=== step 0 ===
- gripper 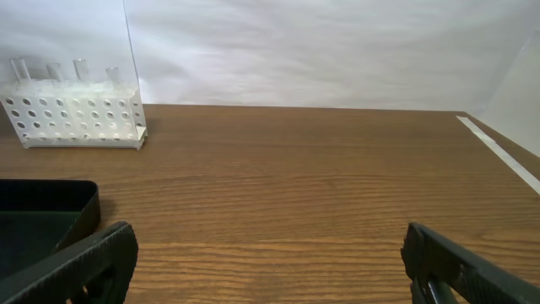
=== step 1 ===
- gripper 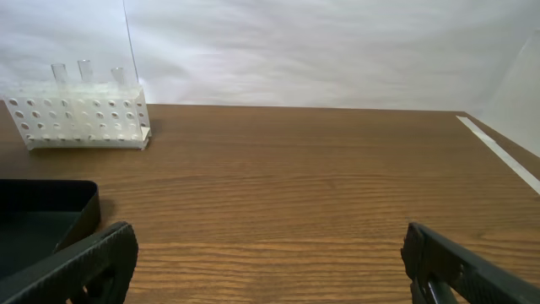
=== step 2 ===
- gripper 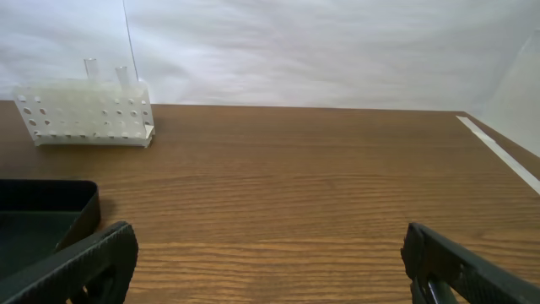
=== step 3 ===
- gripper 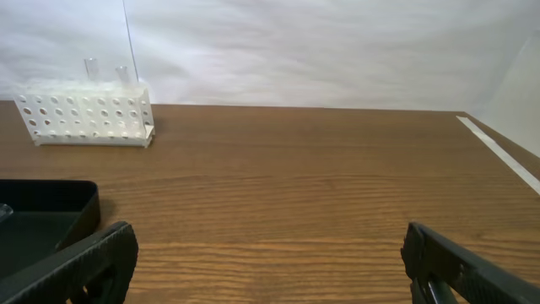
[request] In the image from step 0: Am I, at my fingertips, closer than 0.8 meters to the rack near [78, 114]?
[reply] yep
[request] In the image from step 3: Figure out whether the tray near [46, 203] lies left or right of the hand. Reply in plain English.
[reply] Hmm, left.
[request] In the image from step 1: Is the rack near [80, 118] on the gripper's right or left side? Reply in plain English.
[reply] Left, as far as I can tell.
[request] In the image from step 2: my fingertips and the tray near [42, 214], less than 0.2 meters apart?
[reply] nope
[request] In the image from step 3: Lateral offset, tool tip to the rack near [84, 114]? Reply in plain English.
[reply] Probably 0.303 meters to the left.
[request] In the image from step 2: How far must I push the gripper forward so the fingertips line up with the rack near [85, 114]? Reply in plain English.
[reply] Something like 0.296 meters.
